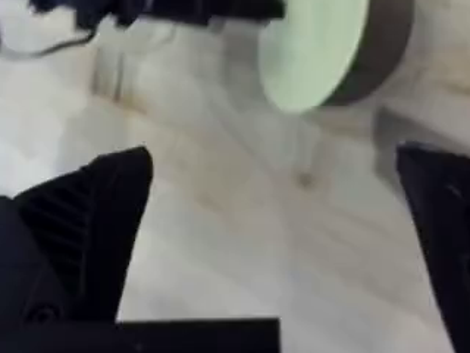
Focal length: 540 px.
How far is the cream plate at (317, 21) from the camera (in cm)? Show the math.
True span ≈ 8.2 cm
Edges: (286, 11), (405, 47)
Apparent span = sqrt((405 - 286)^2 + (47 - 11)^2) = 124 px
Distance = focal length * true span / apparent span = 540 * 8.2 / 124 = 35.7 cm
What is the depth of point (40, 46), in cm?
53.7
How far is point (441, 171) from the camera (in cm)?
16.9
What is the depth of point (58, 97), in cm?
52.4
